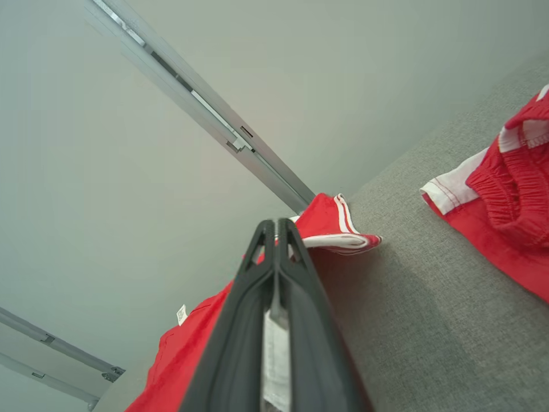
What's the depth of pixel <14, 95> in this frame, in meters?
0.515m
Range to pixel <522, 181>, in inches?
7.1in
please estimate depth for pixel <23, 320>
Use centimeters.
83.7cm
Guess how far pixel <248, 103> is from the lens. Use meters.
0.552m
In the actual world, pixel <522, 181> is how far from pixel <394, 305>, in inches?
4.6in
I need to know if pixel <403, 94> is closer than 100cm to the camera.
Yes
